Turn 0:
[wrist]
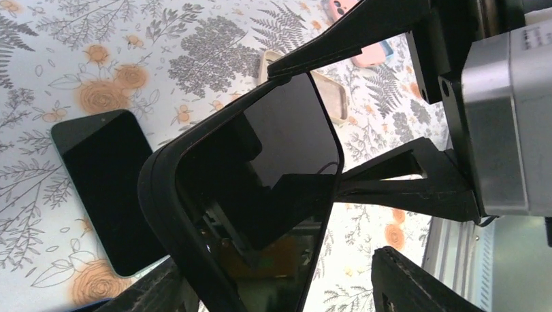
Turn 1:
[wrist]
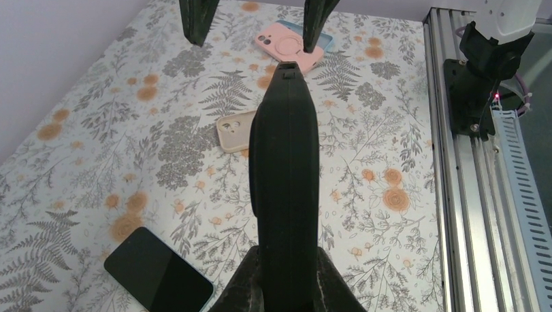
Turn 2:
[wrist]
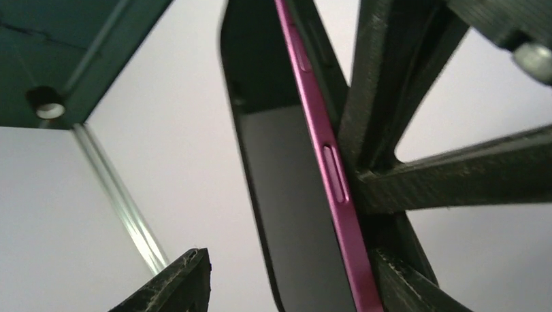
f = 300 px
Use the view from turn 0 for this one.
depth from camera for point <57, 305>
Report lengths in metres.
~0.22 m

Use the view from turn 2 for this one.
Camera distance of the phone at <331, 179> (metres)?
~0.09 m

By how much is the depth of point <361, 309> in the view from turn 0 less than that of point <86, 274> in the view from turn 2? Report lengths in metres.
0.16 m

